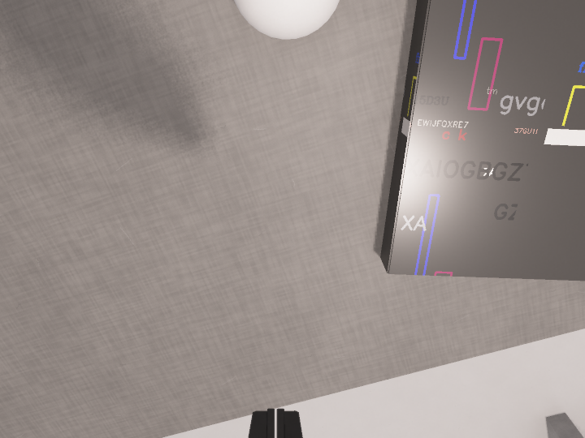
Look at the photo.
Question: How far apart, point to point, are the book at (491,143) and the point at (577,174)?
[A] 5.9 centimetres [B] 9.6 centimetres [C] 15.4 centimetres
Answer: [A] 5.9 centimetres

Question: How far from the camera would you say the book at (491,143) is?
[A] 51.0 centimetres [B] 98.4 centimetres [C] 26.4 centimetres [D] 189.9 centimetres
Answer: [C] 26.4 centimetres

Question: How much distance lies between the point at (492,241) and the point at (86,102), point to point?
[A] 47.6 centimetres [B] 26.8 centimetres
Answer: [B] 26.8 centimetres

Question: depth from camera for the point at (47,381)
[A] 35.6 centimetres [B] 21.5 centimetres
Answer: [A] 35.6 centimetres

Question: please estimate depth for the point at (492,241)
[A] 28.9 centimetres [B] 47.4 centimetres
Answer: [A] 28.9 centimetres

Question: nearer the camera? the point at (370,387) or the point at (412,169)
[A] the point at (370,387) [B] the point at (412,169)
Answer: [B] the point at (412,169)

